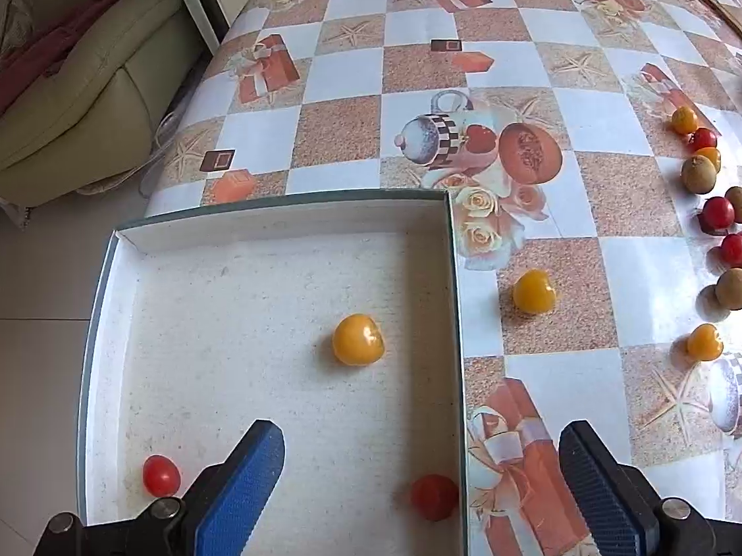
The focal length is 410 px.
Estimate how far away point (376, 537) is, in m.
0.173
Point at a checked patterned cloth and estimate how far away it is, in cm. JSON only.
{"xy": [483, 37], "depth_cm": 28.6}
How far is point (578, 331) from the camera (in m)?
0.204
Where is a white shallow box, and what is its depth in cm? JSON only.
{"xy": [286, 215], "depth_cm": 20.9}
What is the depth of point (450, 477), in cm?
18.1
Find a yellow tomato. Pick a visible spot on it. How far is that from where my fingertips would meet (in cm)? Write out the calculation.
Where the fingertips would meet: pixel (420, 420), depth ≈ 13.1 cm
Yellow tomato: pixel (358, 338), depth ≈ 18.3 cm
Forward = object depth − fingertip depth = 18.3 − 13.1 = 5.2 cm
Right of the fingertips ≈ -2.8 cm
Down from the fingertips ≈ -2.4 cm
Distance = √(forward² + right² + down²) = √(5.2² + (-2.8)² + (-2.4)²) = 6.4 cm
